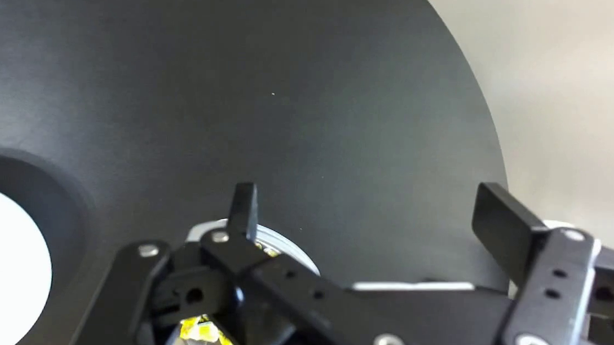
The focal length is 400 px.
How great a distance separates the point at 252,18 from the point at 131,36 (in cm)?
12.6

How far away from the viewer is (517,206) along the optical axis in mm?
139

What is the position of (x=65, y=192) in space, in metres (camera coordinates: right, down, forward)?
(-0.238, 0.019, 0.389)

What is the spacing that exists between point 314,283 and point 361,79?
44.2 cm

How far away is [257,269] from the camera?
0.310 ft

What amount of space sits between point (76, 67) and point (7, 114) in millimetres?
73

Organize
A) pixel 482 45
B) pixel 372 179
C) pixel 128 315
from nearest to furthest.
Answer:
pixel 128 315 → pixel 372 179 → pixel 482 45

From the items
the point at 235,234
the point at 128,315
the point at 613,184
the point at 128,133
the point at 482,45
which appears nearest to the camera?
the point at 128,315

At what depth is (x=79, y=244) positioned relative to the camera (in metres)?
0.403

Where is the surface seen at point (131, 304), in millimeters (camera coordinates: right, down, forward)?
(-38, 29, 88)

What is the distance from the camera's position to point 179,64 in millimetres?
412

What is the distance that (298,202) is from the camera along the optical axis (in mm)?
497

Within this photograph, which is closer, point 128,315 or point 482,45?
point 128,315

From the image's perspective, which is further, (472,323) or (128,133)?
(128,133)

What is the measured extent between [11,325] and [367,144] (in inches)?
16.18

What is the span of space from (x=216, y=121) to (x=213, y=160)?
4.4 cm

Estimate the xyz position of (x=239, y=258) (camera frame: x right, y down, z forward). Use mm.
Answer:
(-18, 22, 105)

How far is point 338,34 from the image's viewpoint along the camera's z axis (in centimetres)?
47.9

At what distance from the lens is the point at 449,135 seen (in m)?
0.577

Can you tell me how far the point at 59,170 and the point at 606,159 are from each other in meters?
0.873

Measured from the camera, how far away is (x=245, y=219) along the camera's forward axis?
12.9 cm

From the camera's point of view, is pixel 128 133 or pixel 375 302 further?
pixel 128 133

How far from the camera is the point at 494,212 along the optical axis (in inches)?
5.81
